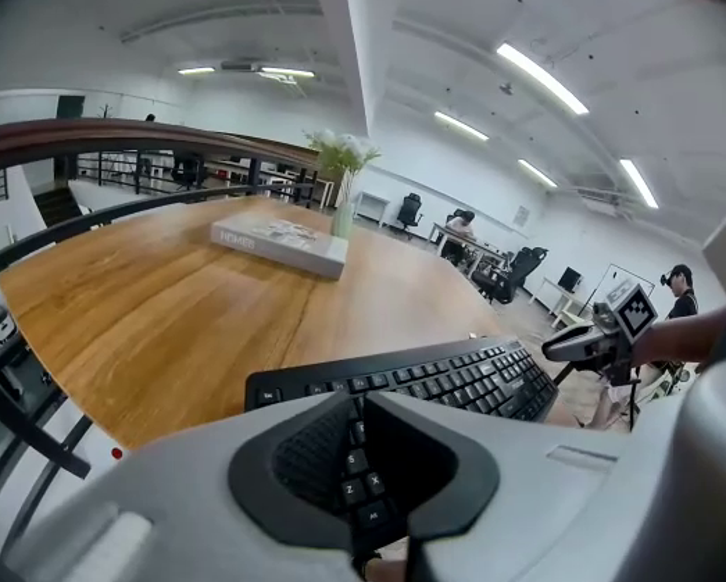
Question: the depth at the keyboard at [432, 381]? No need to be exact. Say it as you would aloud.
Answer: Twenty-one centimetres

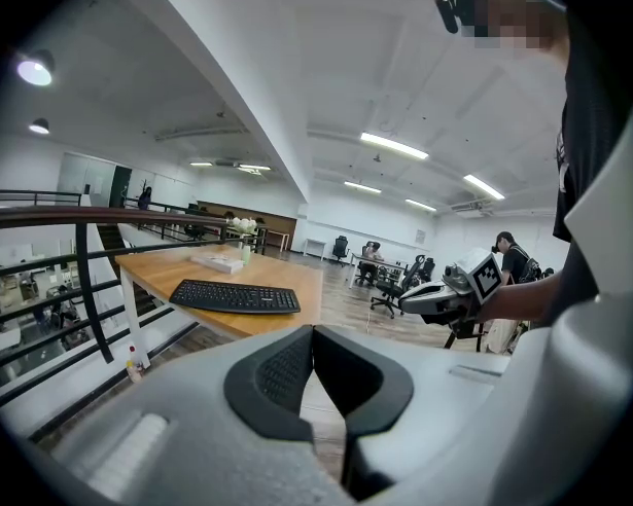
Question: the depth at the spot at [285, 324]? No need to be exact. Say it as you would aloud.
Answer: Forty-eight centimetres

